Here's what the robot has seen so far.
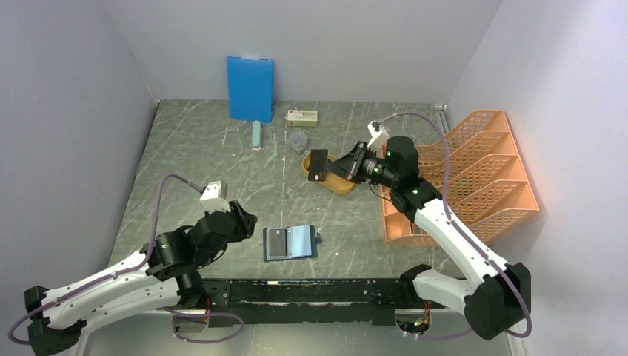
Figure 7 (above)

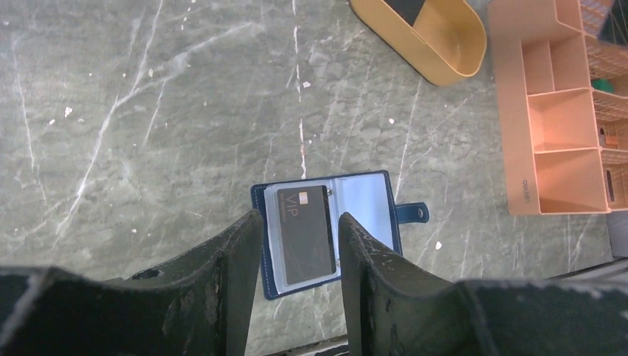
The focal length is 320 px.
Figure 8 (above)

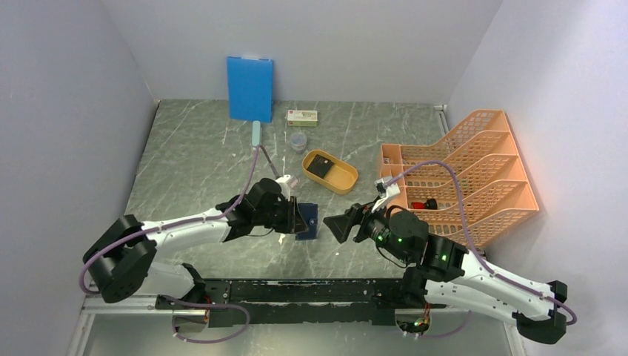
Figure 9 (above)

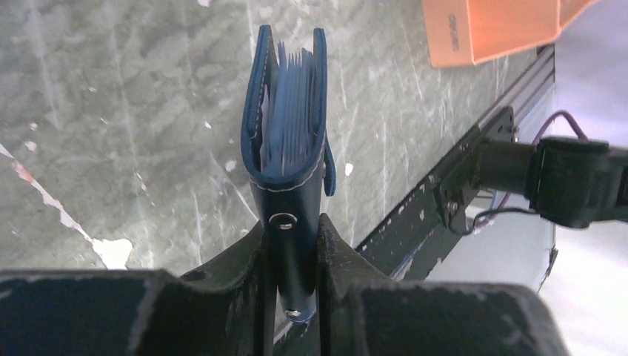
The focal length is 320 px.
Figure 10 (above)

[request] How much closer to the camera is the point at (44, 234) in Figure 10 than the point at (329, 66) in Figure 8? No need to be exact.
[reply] 197 mm.
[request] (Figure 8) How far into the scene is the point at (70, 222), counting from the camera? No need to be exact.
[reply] 231 mm.
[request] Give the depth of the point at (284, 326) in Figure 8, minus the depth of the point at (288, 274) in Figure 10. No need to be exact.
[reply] 192 mm.
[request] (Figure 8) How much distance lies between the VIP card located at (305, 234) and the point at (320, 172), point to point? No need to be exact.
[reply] 67 mm.
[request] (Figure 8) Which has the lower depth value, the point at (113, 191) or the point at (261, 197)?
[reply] The point at (113, 191).
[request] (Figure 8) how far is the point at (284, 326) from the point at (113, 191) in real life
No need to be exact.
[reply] 186 mm.
